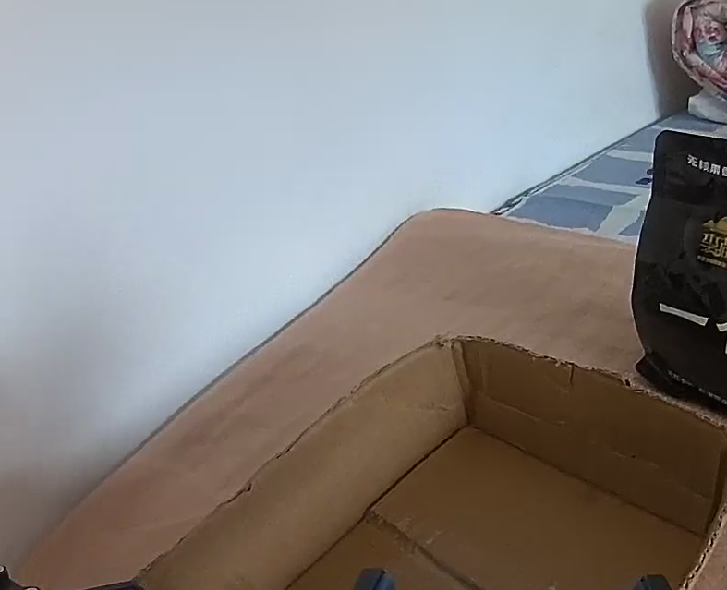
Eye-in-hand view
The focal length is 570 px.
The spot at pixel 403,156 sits 57 cm from the camera.
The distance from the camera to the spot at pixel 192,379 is 45 cm.
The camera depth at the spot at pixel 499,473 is 28 cm.
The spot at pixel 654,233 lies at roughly 28 cm from the camera.
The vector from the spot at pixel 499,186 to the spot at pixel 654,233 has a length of 40 cm.
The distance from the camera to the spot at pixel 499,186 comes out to 67 cm.
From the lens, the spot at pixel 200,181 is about 43 cm away.
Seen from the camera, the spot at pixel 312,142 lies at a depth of 49 cm.
